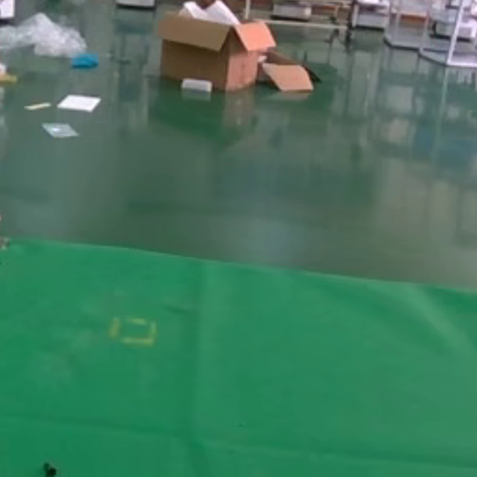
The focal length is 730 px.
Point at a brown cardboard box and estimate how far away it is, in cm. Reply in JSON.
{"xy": [207, 51], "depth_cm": 422.5}
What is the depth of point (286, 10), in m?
6.50
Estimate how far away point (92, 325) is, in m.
0.64
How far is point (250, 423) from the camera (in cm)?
53.4
